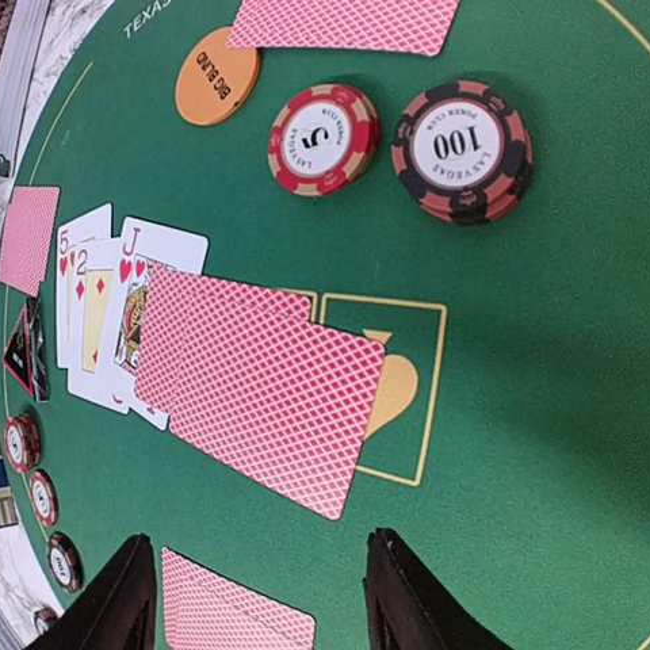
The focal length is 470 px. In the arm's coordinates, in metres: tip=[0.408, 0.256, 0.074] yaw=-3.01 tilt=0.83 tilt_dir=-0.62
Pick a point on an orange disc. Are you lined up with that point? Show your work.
Orange disc: pixel (218, 75)
Where the gripper would land, going straight down: (376, 492)
Error right in the picture ≈ -0.061 m
Error up in the picture ≈ 0.165 m
Picture right, in the arm's axes = (cos(yaw), sin(yaw)) = (cos(-3.01), sin(-3.01)) = (-0.991, -0.131)
Picture up, in the arm's axes = (-sin(yaw), cos(yaw)) = (0.131, -0.991)
Move = error right × picture right + error up × picture up = -0.061 × (-0.991, -0.131) + 0.165 × (0.131, -0.991) = (0.082, -0.156) m
Target = tip + move = (0.408, 0.256) + (0.082, -0.156) = (0.490, 0.100) m
Distance to move = √(0.082² + (-0.156)²) = 0.176 m
Lined up (within 0.02 m)? 0.176 ≥ 0.02, so no
